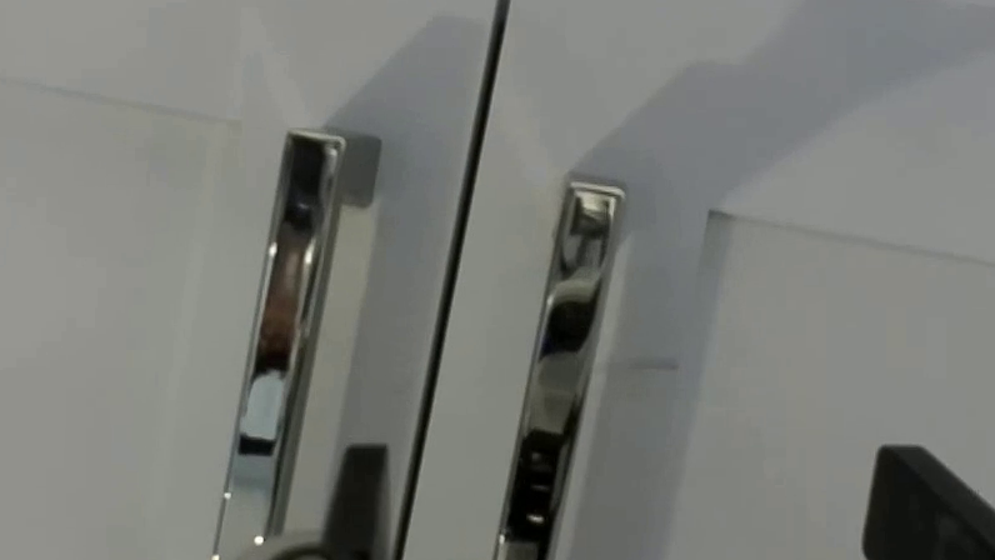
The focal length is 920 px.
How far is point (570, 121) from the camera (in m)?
0.22
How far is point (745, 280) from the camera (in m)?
0.22
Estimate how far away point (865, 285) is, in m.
0.22
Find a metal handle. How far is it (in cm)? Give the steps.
Location: (331, 160)
Edge pixels: (262, 542), (335, 133)
Size in the image = √((335 − 262)² + (542 − 133)²) = 415 px
True size ≈ 9.0 cm
Distance = focal length × true size ÷ size in the image = 920 × 9.0 ÷ 415 = 20.0 cm
